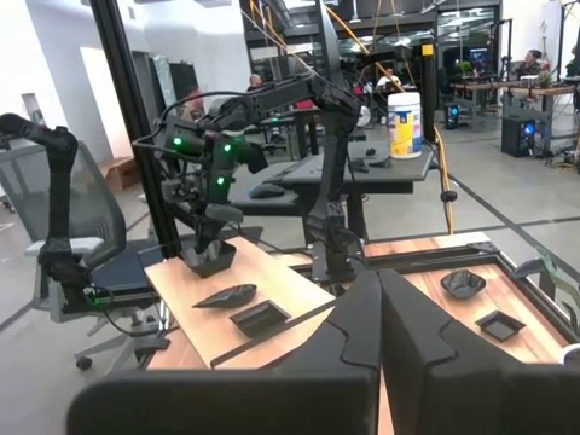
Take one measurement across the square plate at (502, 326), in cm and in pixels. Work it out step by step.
Physical size: about 5.7 cm
Edges: (485, 317), (515, 334)
Size in the image = sqrt((515 - 485)^2 + (334 - 317)^2) = 34 px
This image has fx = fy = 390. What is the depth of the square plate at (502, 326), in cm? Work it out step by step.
Depth = focal length * physical size / size in the image = 390 * 5.7 / 34 = 65.4 cm
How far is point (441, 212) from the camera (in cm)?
349.3
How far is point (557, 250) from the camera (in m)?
2.71
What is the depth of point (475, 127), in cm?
658.8
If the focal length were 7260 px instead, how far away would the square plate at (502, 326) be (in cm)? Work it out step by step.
Depth = focal length * physical size / size in the image = 7260 * 5.7 / 34 = 1217.1 cm
